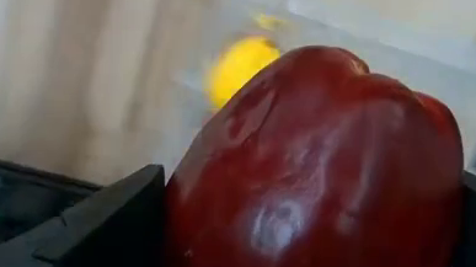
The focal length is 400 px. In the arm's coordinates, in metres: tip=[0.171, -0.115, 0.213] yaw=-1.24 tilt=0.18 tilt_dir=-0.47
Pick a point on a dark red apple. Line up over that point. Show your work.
Dark red apple: pixel (316, 187)
Spot straight below the gripper: (300, 186)
Offset right in the image ≈ -0.005 m, after correcting for the viewing angle (in raw pixels, the point is right of the landing spot)
Offset up in the image ≈ 0.014 m
Image right, in the arm's axes = (cos(yaw), sin(yaw)) = (cos(-1.24), sin(-1.24)) = (0.325, -0.946)
Image up, in the arm's axes = (-sin(yaw), cos(yaw)) = (0.946, 0.325)
Move = offset right * image right + offset up * image up = -0.005 * (0.325, -0.946) + 0.014 * (0.946, 0.325) = (0.012, 0.009) m
New position = tip + move = (0.171, -0.115) + (0.012, 0.009) = (0.183, -0.106) m
Length of the move = sqrt(0.012^2 + 0.009^2) = 0.015 m
Lined up before the move (within 0.02 m)? 0.015 < 0.02, so yes
